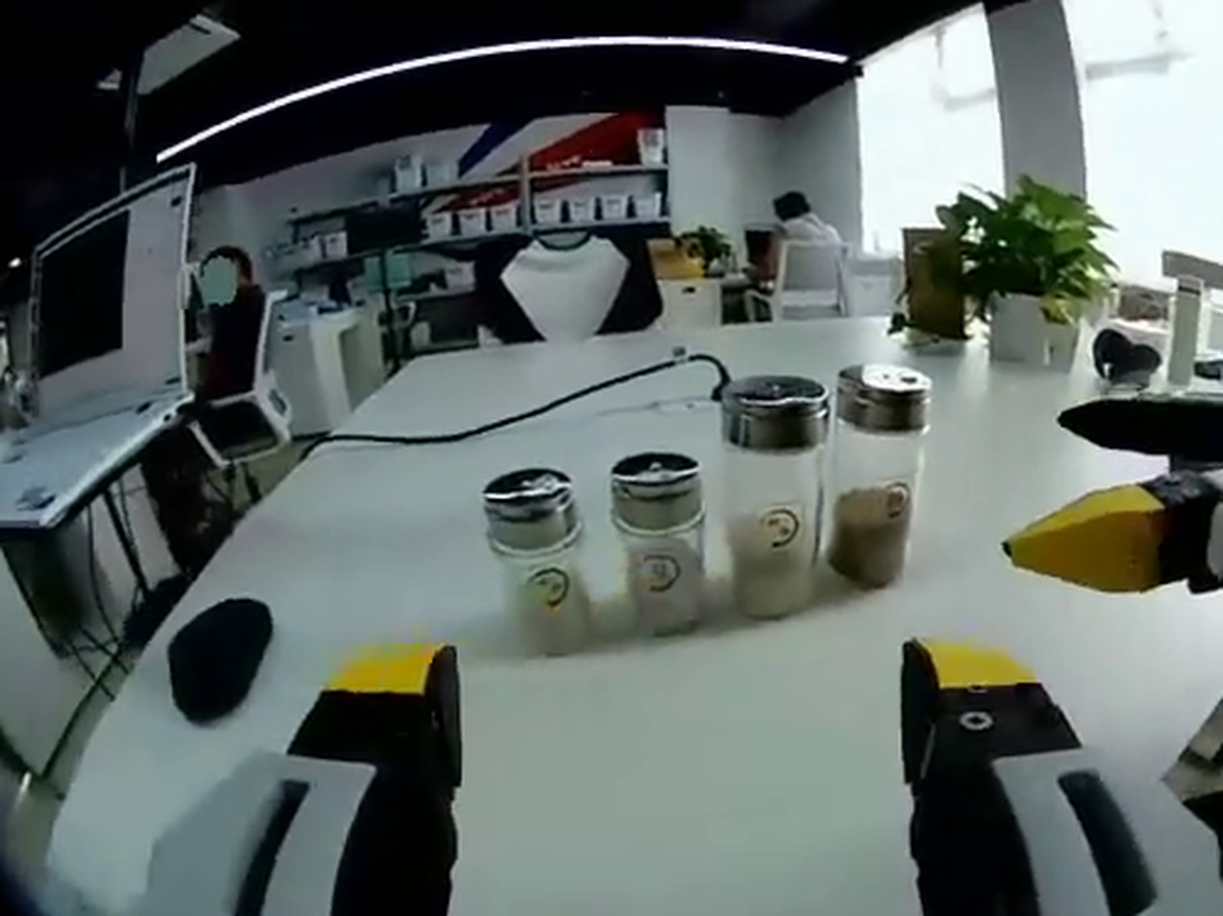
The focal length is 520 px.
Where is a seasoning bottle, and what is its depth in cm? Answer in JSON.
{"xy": [774, 416], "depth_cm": 24.1}
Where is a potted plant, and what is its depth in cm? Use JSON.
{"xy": [1037, 266], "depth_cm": 75.6}
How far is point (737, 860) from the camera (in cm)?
13.6
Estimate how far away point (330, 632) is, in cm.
24.5
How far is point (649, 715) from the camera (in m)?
0.210
